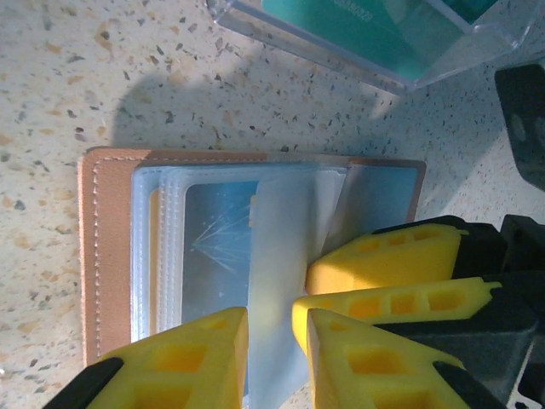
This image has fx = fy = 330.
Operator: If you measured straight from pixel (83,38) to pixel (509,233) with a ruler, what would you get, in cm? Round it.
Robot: approx. 16 cm
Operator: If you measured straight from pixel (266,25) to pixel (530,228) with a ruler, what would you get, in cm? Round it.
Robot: approx. 12 cm
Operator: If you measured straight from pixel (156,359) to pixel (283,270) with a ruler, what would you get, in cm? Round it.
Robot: approx. 7 cm
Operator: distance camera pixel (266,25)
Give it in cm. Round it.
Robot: approx. 11 cm
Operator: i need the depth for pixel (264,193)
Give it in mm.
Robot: approx. 112 mm
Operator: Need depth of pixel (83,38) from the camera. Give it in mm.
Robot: approx. 81 mm
